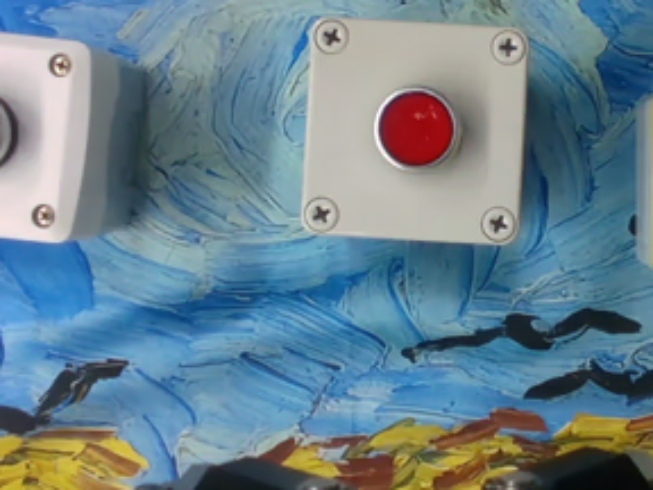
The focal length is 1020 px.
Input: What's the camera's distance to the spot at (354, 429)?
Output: 42.5 centimeters.
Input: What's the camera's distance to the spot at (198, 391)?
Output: 42.9 centimeters.
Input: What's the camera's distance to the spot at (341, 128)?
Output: 33.6 centimeters.
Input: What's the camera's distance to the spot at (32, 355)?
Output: 43.5 centimeters.
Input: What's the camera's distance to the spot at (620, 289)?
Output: 41.1 centimeters.
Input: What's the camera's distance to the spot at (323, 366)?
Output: 42.3 centimeters.
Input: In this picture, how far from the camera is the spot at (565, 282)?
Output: 41.1 centimeters.
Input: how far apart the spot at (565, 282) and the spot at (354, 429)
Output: 10.5 centimeters.
